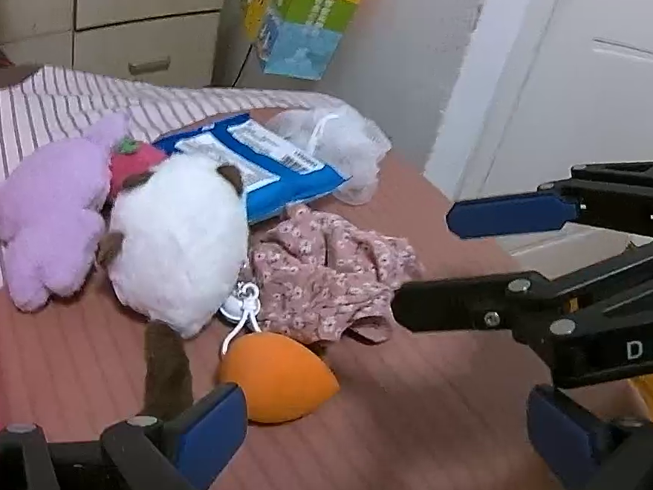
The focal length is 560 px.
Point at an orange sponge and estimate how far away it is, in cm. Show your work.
Location: (284, 382)
Endpoints: (242, 335), (306, 414)
Size in pixels = √((306 − 242)² + (414 − 335)²) = 102 px
Real size ≈ 4.5 cm
Depth = focal length × real size ÷ size in pixels = 560 × 4.5 ÷ 102 = 24.7 cm
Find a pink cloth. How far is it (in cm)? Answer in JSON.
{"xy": [325, 275], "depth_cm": 27.9}
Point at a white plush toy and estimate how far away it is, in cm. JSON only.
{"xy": [172, 251], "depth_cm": 23.7}
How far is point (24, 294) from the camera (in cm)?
23.7
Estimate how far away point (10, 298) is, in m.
0.246
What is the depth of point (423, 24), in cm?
74.5
